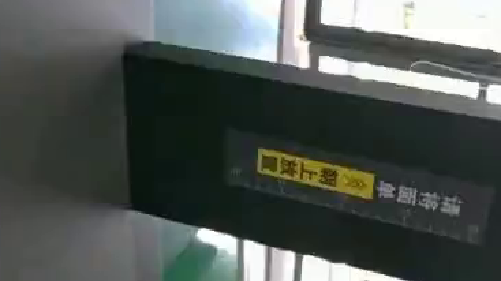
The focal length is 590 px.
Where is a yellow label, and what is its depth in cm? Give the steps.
Pixel: (283, 167)
Opposite edges: (258, 160), (373, 187)
Size in pixels = √((373 - 258)² + (187 - 160)²) = 118 px
Real size ≈ 8.8 cm
Depth = focal length × real size / size in pixels = 590 × 8.8 / 118 = 44.0 cm
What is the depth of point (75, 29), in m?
0.40
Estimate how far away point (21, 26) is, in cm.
34.8
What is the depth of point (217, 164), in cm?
45.6
